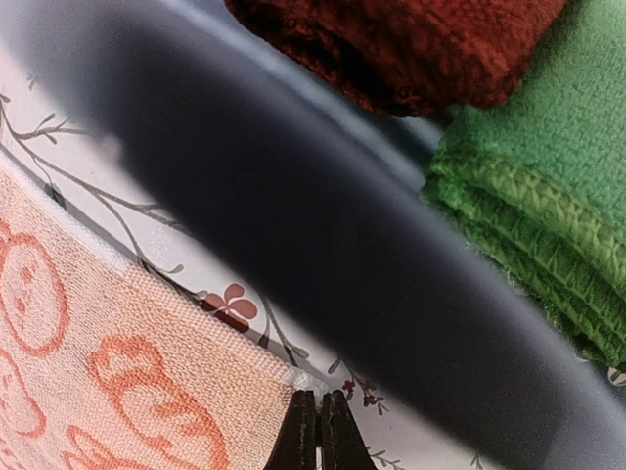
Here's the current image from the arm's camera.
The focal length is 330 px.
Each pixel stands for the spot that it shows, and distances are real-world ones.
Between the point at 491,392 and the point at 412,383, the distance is 3.1 cm.
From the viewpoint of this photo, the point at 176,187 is 9.4 cm away.
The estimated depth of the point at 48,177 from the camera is 9.5 cm.
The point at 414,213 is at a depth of 9.3 cm.
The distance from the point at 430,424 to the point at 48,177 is 16.2 cm.
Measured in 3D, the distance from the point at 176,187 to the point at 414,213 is 7.1 cm.
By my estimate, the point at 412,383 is 9.5 cm from the camera.
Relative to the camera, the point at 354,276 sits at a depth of 9.4 cm.
